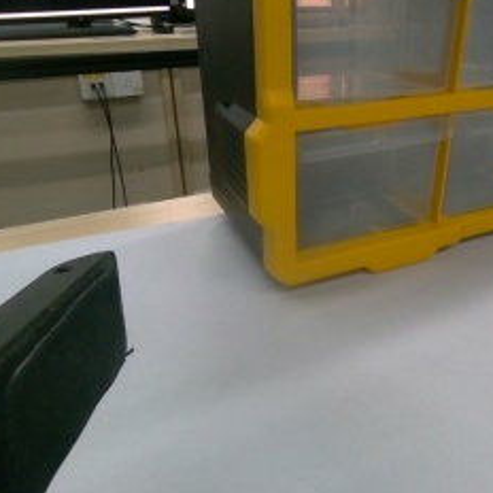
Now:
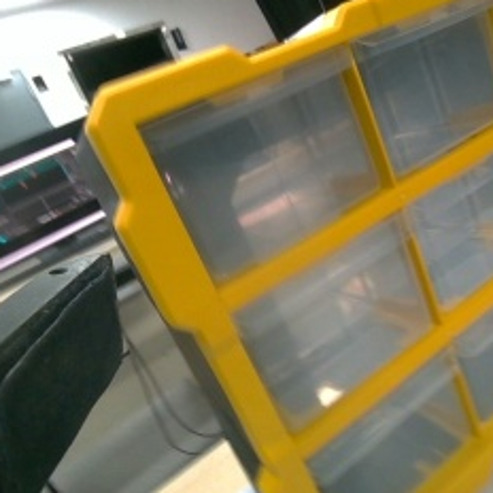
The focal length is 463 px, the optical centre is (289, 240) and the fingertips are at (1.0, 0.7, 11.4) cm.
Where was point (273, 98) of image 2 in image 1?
out of view
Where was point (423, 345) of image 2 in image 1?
[432, 100]
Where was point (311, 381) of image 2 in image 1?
[329, 66]
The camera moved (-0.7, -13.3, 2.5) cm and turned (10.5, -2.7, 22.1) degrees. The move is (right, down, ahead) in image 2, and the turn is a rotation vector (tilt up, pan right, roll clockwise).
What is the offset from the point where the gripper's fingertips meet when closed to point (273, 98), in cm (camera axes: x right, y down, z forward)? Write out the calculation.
In image 1: out of view, so can't triangulate
Depth by eye ≈ 21.9 cm
Right of the camera = (x − centre x) × depth / focal length = (273 − 289) × 21.9 / 463 = -0.8 cm
Down from the camera = (y − centre y) × depth / focal length = (98 − 240) × 21.9 / 463 = -6.7 cm
Offset = (right, down, depth) − fingertips = (-0.8, -6.7, 21.9) − (1.0, 0.7, 11.4) = (-1.8, -7.4, 10.5) cm
Between the fingers? no
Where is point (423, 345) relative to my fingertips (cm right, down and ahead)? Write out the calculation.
In image 1: (432, 100)
Lens distortion: small
Without the rotation = (432, 100) rotated by (-10.5, 2.7, -22.1) degrees = (403, 140)
Parallax in y = 140 − 345 = -205 px
Pixels from centre = 140 − 240 = -100 px
Depth = (focal length × move down − pixels from centre × move ahead) / parallax = (463 × (-13.3) − (-100) × 2.5) / (-205) = (-6157.9 − (-250)) / (-205) = -5907.9 / (-205) = 28.8 cm
Right of the camera = (x − centre x) × depth / focal length = (423 − 289) × 28.8 / 463 = 8.3 cm
Down from the camera = (y − centre y) × depth / focal length = (345 − 240) × 28.8 / 463 = 6.5 cm
Offset = (right, down, depth) − fingertips = (8.3, 6.5, 28.8) − (1.0, 0.7, 11.4) = (7.3, 5.8, 17.4) cm
Between the fingers? no
